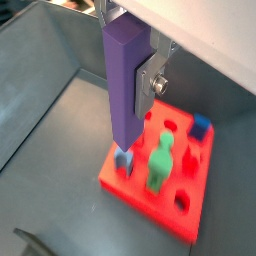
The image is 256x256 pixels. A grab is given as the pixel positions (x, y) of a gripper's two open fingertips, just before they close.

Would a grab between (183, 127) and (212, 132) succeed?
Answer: Yes

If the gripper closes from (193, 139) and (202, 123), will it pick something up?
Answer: Yes

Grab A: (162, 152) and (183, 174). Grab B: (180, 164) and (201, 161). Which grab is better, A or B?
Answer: B

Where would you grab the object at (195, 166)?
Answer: [[179, 150], [202, 172]]

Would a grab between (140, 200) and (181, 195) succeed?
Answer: No

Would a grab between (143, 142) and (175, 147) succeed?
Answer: No

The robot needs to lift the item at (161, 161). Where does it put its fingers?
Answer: [[143, 158], [174, 177]]

